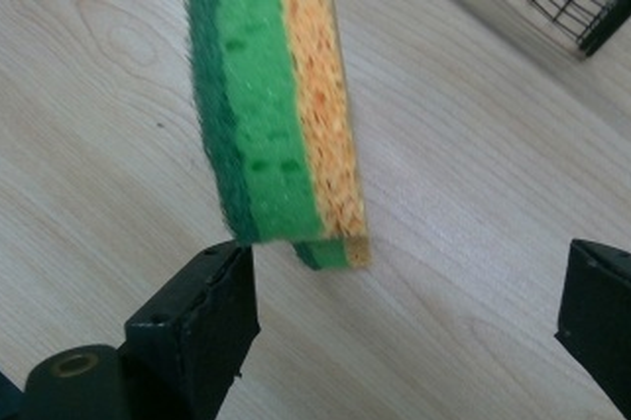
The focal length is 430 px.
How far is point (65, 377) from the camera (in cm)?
6.1
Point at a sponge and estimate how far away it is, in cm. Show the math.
Pixel: (268, 79)
Edge pixels: (205, 143), (349, 122)
Size in pixels = sqrt((349 - 205)**2 + (143 - 122)**2) = 146 px
True size ~ 2.6 cm
Depth = focal length * true size / size in pixels = 430 * 2.6 / 146 = 7.7 cm
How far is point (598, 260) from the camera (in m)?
0.087
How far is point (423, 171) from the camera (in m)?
0.179
